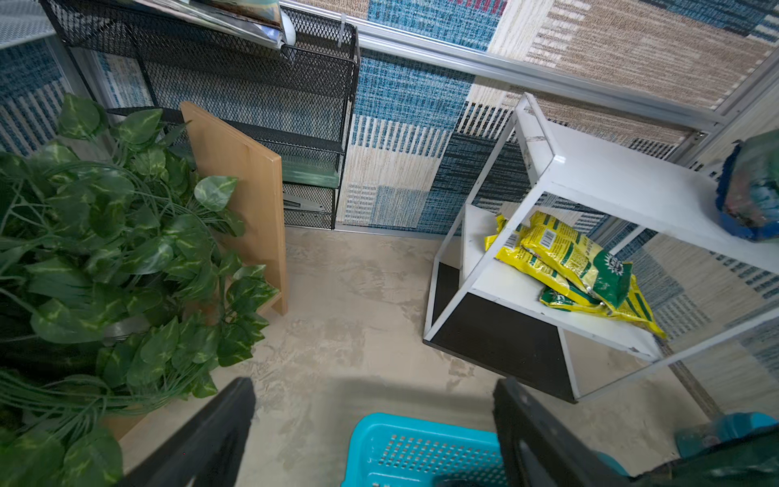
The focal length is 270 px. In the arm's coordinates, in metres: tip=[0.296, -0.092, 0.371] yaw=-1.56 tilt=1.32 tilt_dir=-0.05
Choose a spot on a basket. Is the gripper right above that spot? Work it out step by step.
Basket: at (404, 452)
Where the gripper would land: below the picture
Gap right in the picture ≈ 0.105 m
Gap up in the picture ≈ 0.050 m
Picture right, in the arm's axes = (cos(yaw), sin(yaw)) = (cos(-1.56), sin(-1.56)) = (0.011, -1.000)
Picture up, in the arm's axes = (-sin(yaw), cos(yaw)) = (1.000, 0.011)
Move = gap right × picture right + gap up × picture up = 0.105 × (0.011, -1.000) + 0.050 × (1.000, 0.011) = (0.051, -0.104) m
New position = tip + move = (0.296, -0.092) + (0.051, -0.104) = (0.347, -0.196) m
Length of the move = √(0.051² + (-0.104)²) = 0.116 m
Lined up (within 0.02 m)? 0.116 ≥ 0.02, so no
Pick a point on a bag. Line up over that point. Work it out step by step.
Bag: at (566, 251)
Where the gripper would land: below the picture
Gap right in the picture ≈ 0.308 m
Gap up in the picture ≈ 0.244 m
Picture right, in the arm's axes = (cos(yaw), sin(yaw)) = (cos(-1.56), sin(-1.56)) = (0.011, -1.000)
Picture up, in the arm's axes = (-sin(yaw), cos(yaw)) = (1.000, 0.011)
Move = gap right × picture right + gap up × picture up = 0.308 × (0.011, -1.000) + 0.244 × (1.000, 0.011) = (0.247, -0.305) m
New position = tip + move = (0.296, -0.092) + (0.247, -0.305) = (0.543, -0.397) m
Length of the move = √(0.247² + (-0.305)²) = 0.392 m
Already lined up (within 0.02 m)? 0.392 ≥ 0.02, so no
